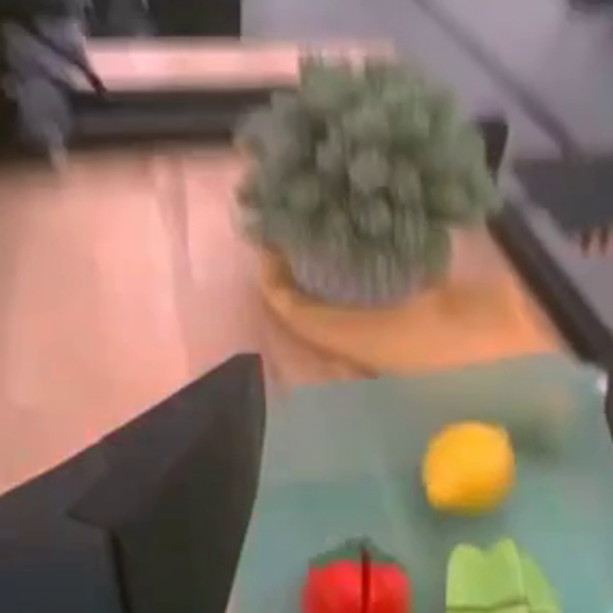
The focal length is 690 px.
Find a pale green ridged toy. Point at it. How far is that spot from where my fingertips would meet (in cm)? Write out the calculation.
Where the fingertips would meet: at (426, 396), depth ~ 10.9 cm
Pale green ridged toy: at (502, 603), depth ~ 27.9 cm
Ahead = object depth - fingertip depth = 27.9 - 10.9 = 17.0 cm
Right of the fingertips ~ 4.8 cm
Down from the fingertips ~ 11.4 cm
Distance = sqrt(ahead**2 + right**2 + down**2) = sqrt(17.0**2 + 4.8**2 + 11.4**2) = 21.0 cm
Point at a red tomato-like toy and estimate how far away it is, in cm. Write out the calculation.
Position in the image: (354, 607)
Edge pixels: (303, 609), (408, 609)
Apparent size = 408 - 303 = 105 px
Real size ~ 4.3 cm
Distance = focal length * real size / apparent size = 690 * 4.3 / 105 = 28.3 cm
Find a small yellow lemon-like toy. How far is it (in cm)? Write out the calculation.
Position in the image: (466, 466)
Edge pixels: (467, 421), (467, 513)
Apparent size = 513 - 421 = 92 px
Real size ~ 4.4 cm
Distance = focal length * real size / apparent size = 690 * 4.4 / 92 = 33.0 cm
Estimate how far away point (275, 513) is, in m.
0.339
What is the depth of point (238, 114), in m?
0.592
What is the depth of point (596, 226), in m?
2.223
